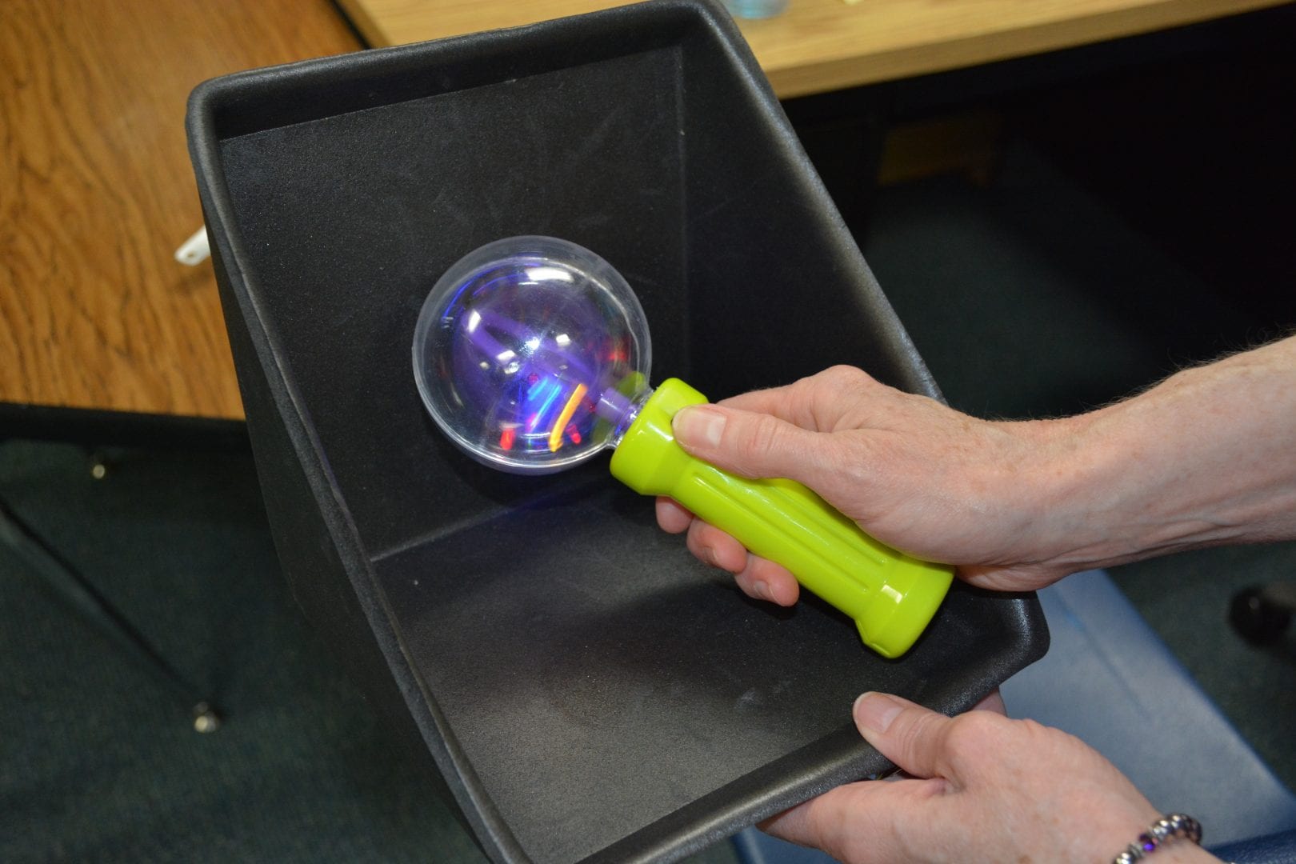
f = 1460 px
| d(the light-up spinner toy near (593, 393), the green plastic handle near (786, 529)) | 10 centimetres |
| the green plastic handle near (786, 529) end-to-end length | 14 centimetres |
| the light-up spinner toy near (593, 393) longest visible dimension | 24 centimetres |
| the light-up spinner toy near (593, 393) z distance from camera | 59 centimetres |
| viewer distance to the green plastic handle near (786, 529) | 57 centimetres |
